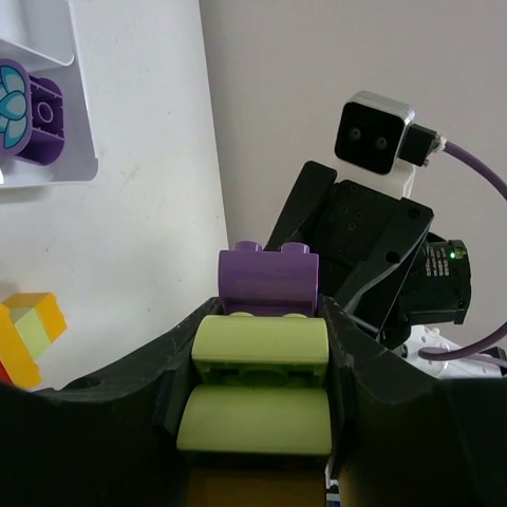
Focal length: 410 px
> In a mirrored, selfie-style preview of this shot, which way from the single brick at x=18, y=100 is the light green plastic brick at x=259, y=354: left or right?
Left
> Would rotating the camera to the right push the single brick at x=18, y=100 further from the centre of view?
Yes
> Assuming identical actual sizes, which would cover fewer pixels: the single brick at x=18, y=100 or the light green plastic brick at x=259, y=354?
The single brick
> Someone says the light green plastic brick at x=259, y=354 is farther from the camera than the single brick at x=18, y=100. Are they right?
No
